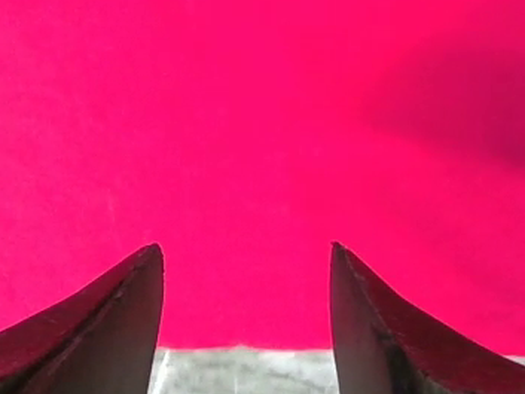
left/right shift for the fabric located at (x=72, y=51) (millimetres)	left: 63
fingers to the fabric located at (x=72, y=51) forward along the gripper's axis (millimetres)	88
